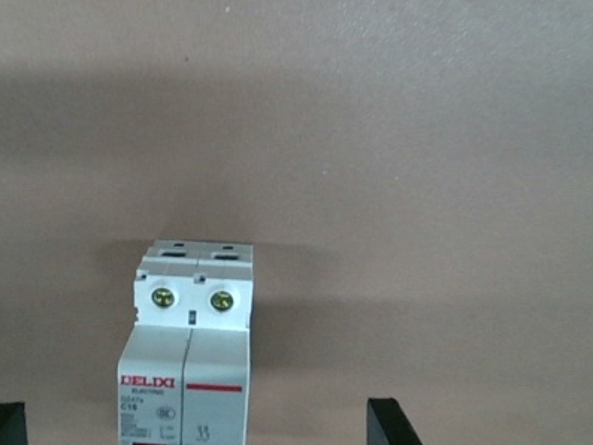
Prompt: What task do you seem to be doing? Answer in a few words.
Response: picking up a circuit breaker

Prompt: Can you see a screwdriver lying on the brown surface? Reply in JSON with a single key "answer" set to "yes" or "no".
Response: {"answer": "no"}

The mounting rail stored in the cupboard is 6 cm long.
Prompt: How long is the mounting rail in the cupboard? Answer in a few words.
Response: 6 cm

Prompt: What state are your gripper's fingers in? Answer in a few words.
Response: open, spread apart

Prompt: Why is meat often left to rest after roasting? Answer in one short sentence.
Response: Resting helps the meat keep its juices when it is cut.

Prompt: From where the camera sits, does the surface at <160, 420> lie nearer than the surface at <411, 263>? (Y/N)
Response: Y

